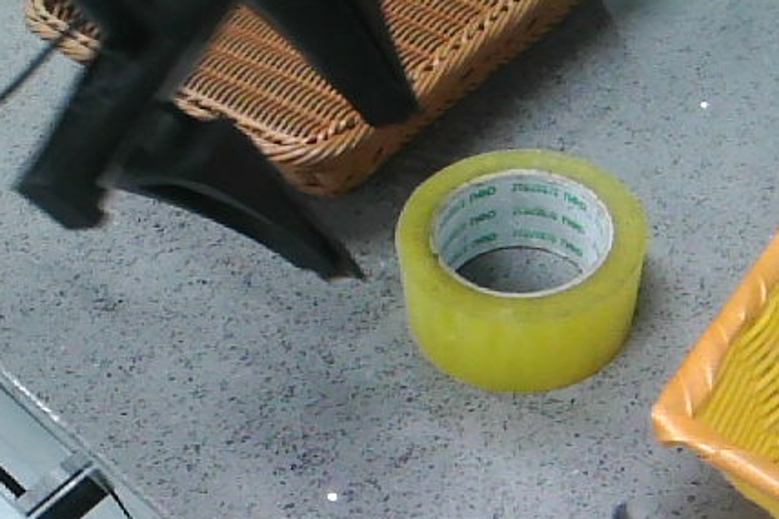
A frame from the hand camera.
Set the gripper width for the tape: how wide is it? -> 101 mm
